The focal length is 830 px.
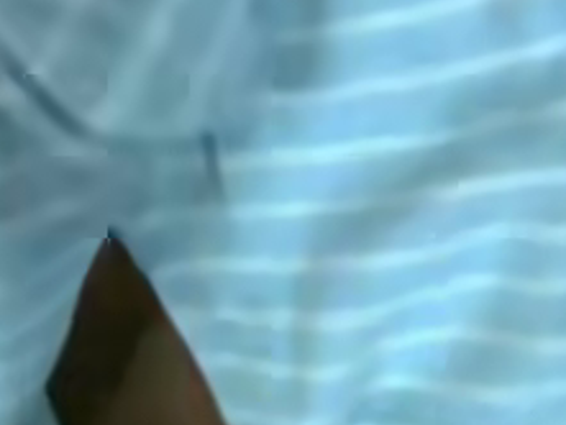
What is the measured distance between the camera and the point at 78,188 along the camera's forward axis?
0.154 metres

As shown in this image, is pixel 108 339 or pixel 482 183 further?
pixel 108 339

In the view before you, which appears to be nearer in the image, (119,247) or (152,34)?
(152,34)

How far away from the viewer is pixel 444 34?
0.422 ft

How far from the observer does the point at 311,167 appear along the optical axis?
14.4 cm

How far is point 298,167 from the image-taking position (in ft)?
0.476

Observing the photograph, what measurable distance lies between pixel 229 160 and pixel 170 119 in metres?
0.012

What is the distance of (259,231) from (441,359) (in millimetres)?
41

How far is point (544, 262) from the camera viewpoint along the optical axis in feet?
0.454

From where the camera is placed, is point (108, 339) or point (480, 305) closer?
point (480, 305)

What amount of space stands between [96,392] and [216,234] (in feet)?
0.162

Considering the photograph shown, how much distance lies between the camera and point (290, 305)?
6.13 inches

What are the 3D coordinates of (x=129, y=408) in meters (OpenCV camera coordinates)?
(-0.031, 0.040, 0.180)

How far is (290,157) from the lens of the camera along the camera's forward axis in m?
0.145

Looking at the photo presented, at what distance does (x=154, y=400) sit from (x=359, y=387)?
4.5 cm

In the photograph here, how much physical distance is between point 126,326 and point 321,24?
7.4 centimetres

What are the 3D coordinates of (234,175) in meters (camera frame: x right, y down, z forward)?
(-0.008, -0.007, 0.150)

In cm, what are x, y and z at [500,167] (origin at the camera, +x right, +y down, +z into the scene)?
(3.6, -0.7, 13.5)

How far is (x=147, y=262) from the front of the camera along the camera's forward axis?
162mm

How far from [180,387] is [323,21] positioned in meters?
0.082

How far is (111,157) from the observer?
5.95 inches
